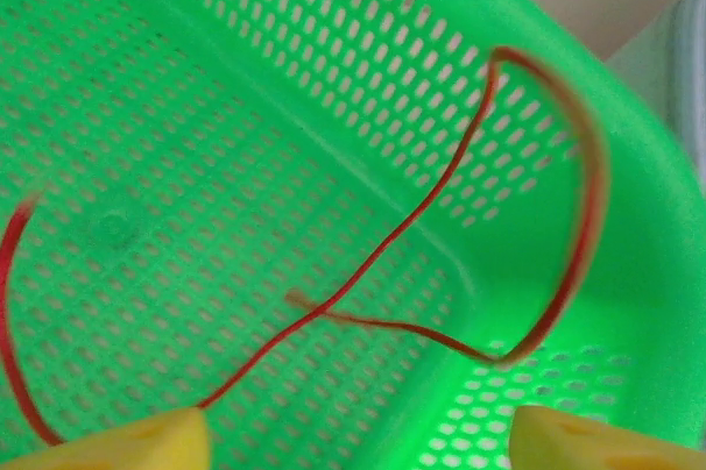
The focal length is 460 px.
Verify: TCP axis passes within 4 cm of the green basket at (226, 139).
No.
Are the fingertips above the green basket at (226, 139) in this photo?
No.
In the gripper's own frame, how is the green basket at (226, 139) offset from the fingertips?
5.9 cm left, then 3.2 cm up, then 14.3 cm forward.
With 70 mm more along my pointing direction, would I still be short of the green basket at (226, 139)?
Yes.
